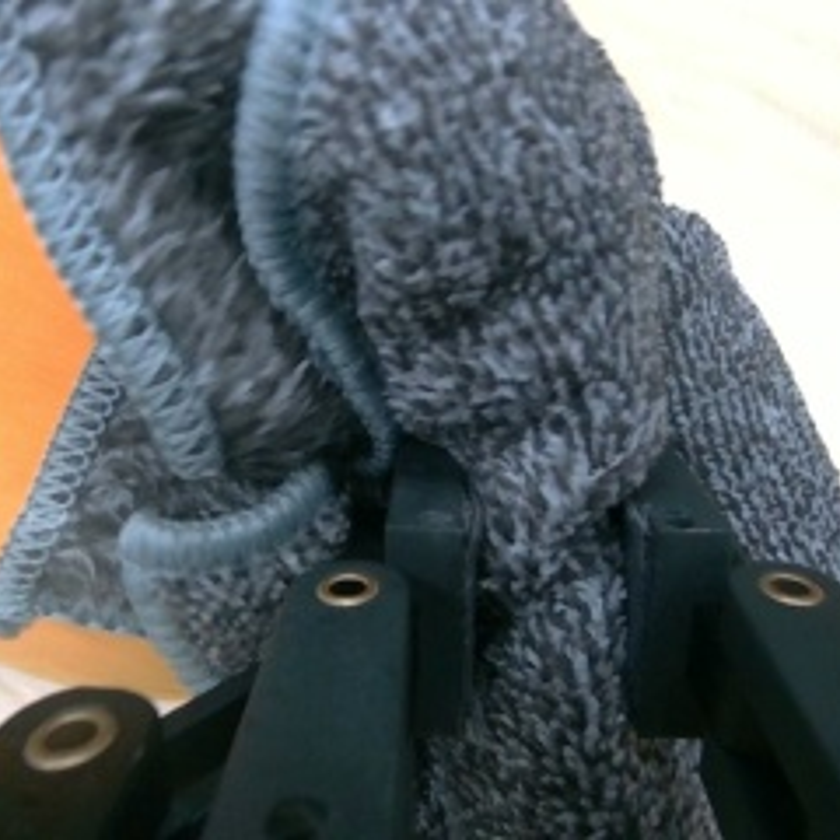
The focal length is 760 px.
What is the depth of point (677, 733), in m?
0.08
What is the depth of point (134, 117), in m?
0.07
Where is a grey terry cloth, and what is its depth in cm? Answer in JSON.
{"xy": [372, 253], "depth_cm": 7.1}
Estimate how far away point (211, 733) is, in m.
0.07
